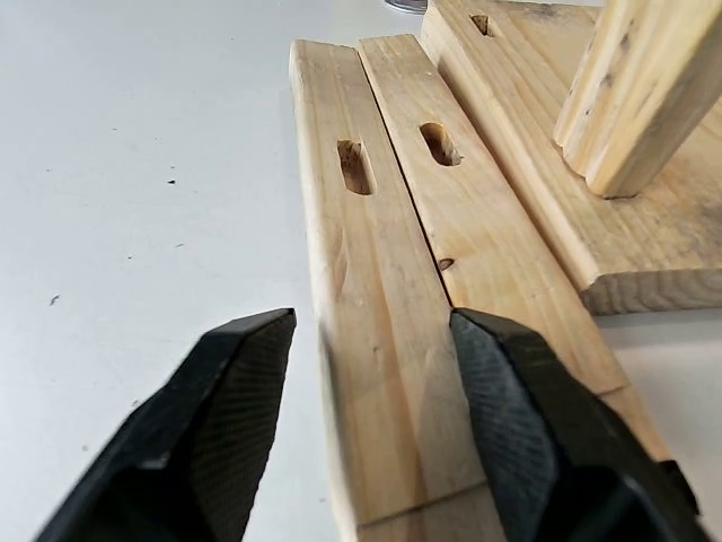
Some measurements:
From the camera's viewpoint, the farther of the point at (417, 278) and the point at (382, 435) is the point at (417, 278).
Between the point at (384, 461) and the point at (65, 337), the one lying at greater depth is the point at (65, 337).
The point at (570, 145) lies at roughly 12.3 cm from the camera.
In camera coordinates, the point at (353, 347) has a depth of 9.2 cm.
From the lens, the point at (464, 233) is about 11.2 cm away.
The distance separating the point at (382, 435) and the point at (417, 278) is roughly 4.7 cm.
